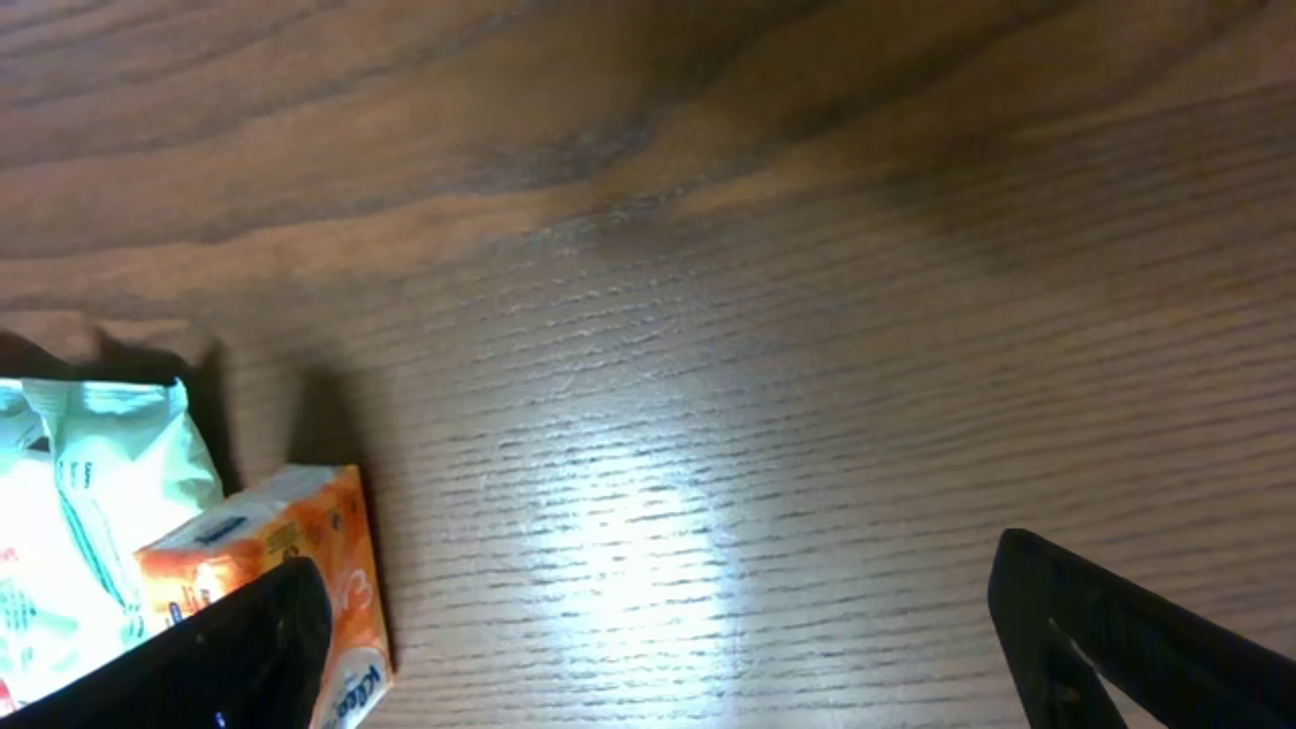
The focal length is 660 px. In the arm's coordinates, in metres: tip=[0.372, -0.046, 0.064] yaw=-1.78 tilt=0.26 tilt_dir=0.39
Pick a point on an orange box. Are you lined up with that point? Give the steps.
Orange box: at (298, 517)
Spot straight below the gripper: (687, 437)
Gap right in the picture ≈ -0.092 m
Gap up in the picture ≈ -0.016 m
Picture right, in the arm's axes = (cos(yaw), sin(yaw)) = (cos(-1.78), sin(-1.78)) = (-0.208, -0.978)
Picture up, in the arm's axes = (-sin(yaw), cos(yaw)) = (0.978, -0.208)
Move = gap right * picture right + gap up * picture up = -0.092 * (-0.208, -0.978) + (-0.016) * (0.978, -0.208) = (0.003, 0.093) m
New position = tip + move = (0.372, -0.046) + (0.003, 0.093) = (0.375, 0.047) m
Distance to move = sqrt(0.003^2 + 0.093^2) = 0.093 m
Lined up (within 0.02 m)? 0.093 >= 0.02, so no
